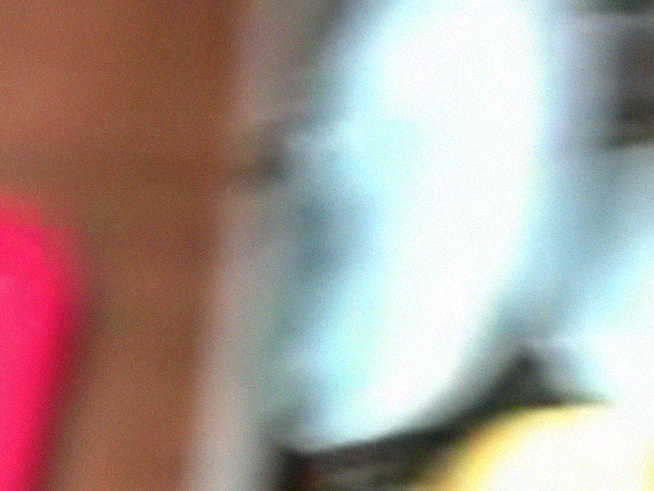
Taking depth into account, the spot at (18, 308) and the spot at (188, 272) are 7.8 cm apart.
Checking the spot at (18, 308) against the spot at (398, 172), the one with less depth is the spot at (398, 172).
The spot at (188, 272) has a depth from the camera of 48.8 cm.
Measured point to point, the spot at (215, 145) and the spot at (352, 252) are 13.2 cm apart.
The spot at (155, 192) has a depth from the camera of 50.3 cm.
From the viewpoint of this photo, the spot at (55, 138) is 51.0 cm away.
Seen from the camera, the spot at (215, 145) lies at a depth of 51.6 cm.
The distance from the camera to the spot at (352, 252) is 41.0 cm.
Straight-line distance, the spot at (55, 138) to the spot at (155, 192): 5.7 cm.
